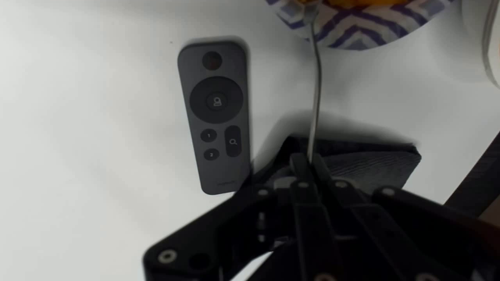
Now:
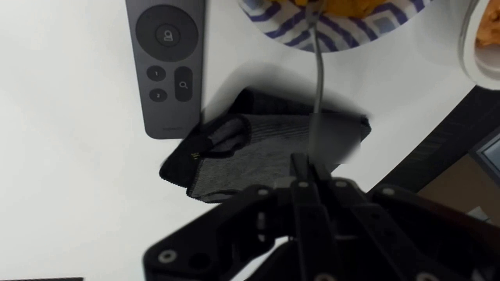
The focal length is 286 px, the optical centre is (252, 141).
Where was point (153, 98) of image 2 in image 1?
[207, 158]
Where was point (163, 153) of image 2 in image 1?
hidden
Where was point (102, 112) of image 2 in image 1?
[163, 177]
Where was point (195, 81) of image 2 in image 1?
[243, 136]
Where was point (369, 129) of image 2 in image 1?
[419, 157]
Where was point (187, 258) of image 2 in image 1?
on the gripper
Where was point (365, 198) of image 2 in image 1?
on the gripper
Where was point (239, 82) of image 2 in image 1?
[283, 131]
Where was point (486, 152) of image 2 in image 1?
out of view
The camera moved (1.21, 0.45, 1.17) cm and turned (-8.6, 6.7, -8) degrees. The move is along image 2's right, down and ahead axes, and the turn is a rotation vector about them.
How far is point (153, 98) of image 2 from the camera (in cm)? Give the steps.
Match in image 1: (207, 158)
Lens distortion: small
Without the rotation = (207, 158) rotated by (8.6, -6.7, 8) degrees = (173, 106)
Disparity in x = 173 − 153 = 20 px
Pixels from centre = 173 − 252 = -79 px
Depth = (focal length × move right − pixels from centre × move ahead) ÷ disparity = (286 × 1.21 − (-79) × 1.17) ÷ 20 = (346.06 − (-92.43)) ÷ 20 = 438.49 ÷ 20 = 21.9 cm
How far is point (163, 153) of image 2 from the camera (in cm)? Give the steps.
Match in image 1: hidden, so can't triangulate
Depth ≈ 27.9 cm
